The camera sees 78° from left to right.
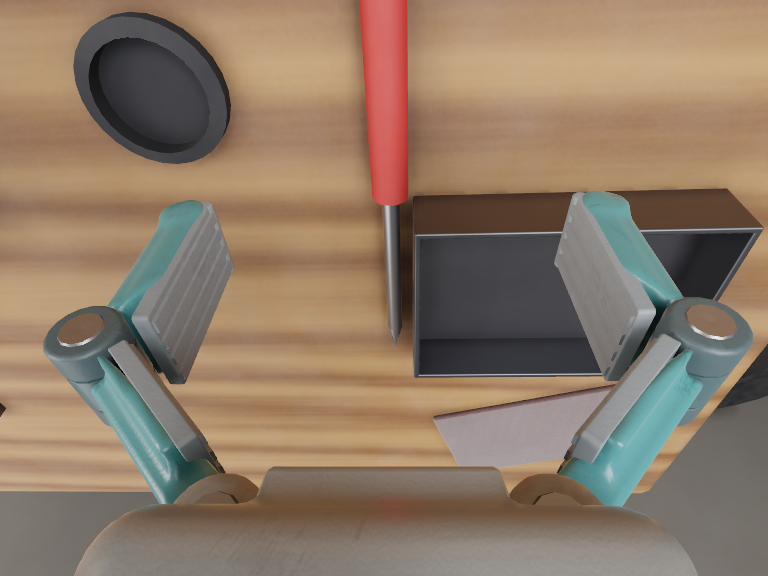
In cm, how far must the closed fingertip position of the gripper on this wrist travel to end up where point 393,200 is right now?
6.8

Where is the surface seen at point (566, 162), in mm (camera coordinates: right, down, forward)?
(79, -54, 203)

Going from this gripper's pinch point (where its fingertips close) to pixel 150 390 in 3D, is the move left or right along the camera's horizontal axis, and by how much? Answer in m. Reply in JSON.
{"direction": "left", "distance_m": 0.044}

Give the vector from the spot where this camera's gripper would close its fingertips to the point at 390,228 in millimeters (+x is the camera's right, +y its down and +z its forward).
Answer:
(1, -11, 79)

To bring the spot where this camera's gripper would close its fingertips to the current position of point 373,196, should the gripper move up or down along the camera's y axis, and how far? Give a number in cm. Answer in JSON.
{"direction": "up", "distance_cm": 2.3}

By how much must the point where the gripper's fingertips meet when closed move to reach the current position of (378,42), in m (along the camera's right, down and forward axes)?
(-0.004, -0.065, 0.022)

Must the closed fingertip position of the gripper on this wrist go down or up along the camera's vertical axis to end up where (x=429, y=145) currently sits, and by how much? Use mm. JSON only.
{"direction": "up", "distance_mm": 44}

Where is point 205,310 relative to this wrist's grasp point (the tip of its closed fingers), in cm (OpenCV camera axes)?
(-4.9, 2.2, -1.1)

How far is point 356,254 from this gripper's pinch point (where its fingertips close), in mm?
107

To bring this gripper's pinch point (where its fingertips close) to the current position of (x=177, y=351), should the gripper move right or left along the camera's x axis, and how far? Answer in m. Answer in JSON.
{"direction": "left", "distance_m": 0.050}

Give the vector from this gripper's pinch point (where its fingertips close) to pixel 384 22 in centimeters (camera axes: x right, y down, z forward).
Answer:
(-0.2, -7.0, 1.8)

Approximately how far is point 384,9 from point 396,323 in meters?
0.15

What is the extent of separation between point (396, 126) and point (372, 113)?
0.033 ft

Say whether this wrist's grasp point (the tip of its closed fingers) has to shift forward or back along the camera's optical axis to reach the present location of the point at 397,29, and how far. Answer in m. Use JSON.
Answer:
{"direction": "forward", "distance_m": 0.020}

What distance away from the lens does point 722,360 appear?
0.280ft

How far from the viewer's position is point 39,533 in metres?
1.34

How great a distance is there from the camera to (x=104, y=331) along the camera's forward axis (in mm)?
94

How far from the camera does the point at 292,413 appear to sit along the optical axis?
0.35 m

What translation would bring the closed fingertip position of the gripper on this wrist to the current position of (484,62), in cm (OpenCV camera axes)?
(3.5, -6.8, 4.0)
